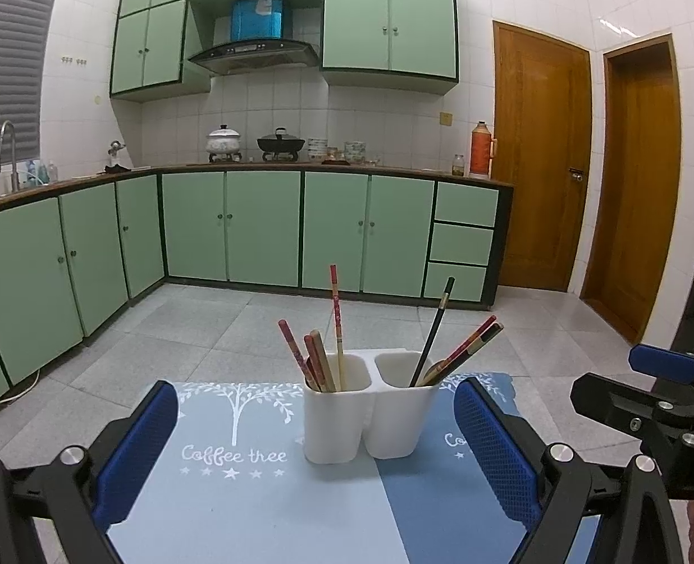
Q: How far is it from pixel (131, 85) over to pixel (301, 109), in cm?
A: I'd say 124.8 centimeters.
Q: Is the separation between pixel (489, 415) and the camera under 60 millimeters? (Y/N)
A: N
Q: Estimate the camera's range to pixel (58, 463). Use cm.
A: I'd say 5.4 centimeters.
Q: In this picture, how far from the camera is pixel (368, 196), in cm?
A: 184.8 centimeters from the camera.
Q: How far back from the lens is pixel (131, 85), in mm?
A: About 1742 millimeters from the camera.
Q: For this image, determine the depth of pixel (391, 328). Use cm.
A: Its depth is about 180.0 centimeters.
